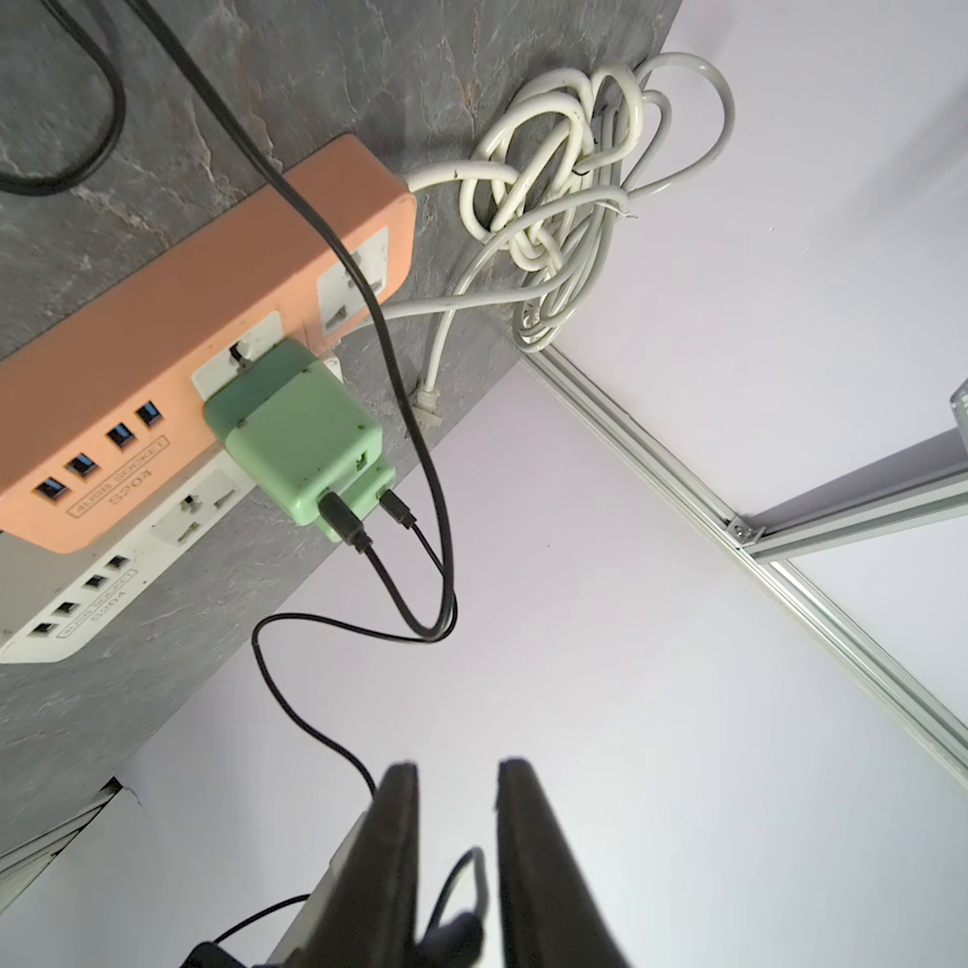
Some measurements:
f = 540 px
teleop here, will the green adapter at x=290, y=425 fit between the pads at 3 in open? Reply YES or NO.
YES

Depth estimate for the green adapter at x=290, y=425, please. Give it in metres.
Maybe 0.177 m.

